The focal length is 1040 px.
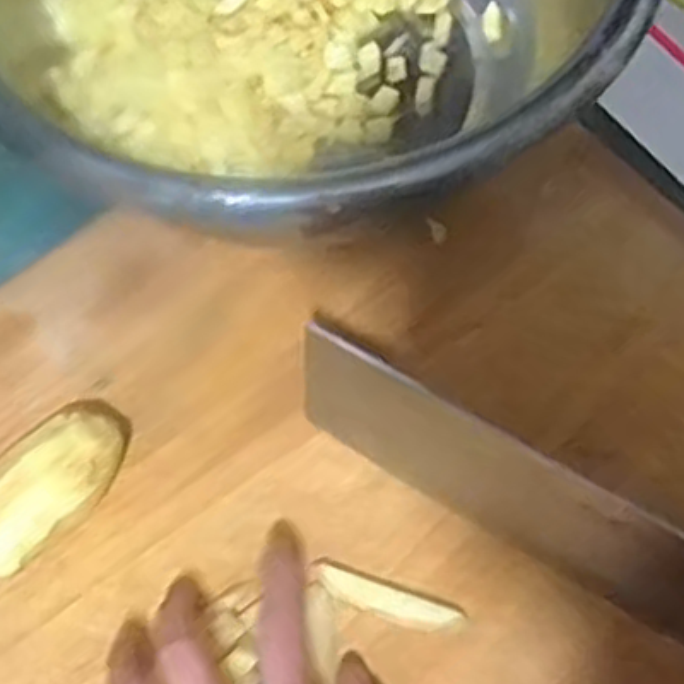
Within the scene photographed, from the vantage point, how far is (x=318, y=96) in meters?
0.551

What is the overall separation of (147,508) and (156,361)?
76mm

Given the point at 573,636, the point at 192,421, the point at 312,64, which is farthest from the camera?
the point at 312,64

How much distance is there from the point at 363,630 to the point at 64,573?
0.448 feet

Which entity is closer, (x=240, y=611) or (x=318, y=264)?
(x=240, y=611)

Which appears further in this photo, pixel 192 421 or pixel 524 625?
pixel 192 421

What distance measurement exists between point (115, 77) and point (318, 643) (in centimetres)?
30.3

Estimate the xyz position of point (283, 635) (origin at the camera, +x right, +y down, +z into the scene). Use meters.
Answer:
(-0.023, 0.114, 0.403)

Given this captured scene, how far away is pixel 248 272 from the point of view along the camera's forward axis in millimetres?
523

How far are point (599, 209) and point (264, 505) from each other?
0.739 ft

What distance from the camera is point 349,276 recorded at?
516 millimetres

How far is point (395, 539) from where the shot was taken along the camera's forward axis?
1.552 feet

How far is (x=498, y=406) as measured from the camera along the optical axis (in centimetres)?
49.1

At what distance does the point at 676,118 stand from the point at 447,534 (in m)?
1.264

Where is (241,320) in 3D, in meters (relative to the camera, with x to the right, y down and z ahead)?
(-0.050, -0.010, 0.515)

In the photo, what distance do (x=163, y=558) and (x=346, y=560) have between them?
0.083 meters

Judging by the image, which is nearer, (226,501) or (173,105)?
(226,501)

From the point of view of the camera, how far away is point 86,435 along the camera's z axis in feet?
1.486

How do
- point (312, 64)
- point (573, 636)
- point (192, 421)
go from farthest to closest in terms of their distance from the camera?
point (312, 64), point (192, 421), point (573, 636)

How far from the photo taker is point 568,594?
1.491 feet

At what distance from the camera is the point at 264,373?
504 mm

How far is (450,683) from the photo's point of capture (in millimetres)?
440

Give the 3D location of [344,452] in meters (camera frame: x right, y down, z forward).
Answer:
(0.001, 0.052, 0.485)
